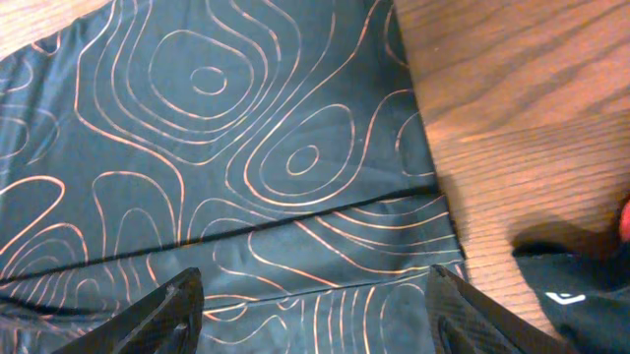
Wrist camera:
Query: How far would my fingertips travel in a straight line to get to the cloth seen at column 215, row 148?
1: 11.6 inches
2: 6.6 inches
Result: 2
